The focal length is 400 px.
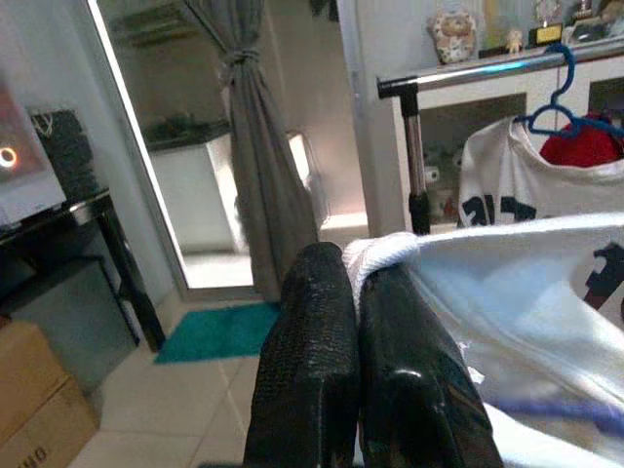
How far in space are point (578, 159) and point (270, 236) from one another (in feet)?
3.166

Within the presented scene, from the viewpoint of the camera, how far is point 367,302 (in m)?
0.071

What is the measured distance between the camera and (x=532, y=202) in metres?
0.534

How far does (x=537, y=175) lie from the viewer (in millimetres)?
517

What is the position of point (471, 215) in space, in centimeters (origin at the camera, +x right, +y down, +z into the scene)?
(25.5, -2.5, 63.9)

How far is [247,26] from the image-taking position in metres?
1.113

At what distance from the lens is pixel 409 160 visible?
0.537m

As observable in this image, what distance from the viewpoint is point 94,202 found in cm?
122.3

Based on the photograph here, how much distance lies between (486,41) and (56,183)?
1239mm

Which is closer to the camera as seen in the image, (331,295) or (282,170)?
(331,295)

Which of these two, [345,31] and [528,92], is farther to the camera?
[345,31]

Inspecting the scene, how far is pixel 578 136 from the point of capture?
0.501 m

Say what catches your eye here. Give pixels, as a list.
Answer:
- rail (487, 70)

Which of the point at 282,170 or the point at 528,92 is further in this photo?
the point at 282,170

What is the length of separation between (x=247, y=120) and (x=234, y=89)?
93 mm

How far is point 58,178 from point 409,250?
1.302 meters

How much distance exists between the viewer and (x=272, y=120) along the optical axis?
116.0cm

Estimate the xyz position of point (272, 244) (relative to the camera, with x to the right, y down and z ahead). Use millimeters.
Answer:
(-141, 43, 1345)
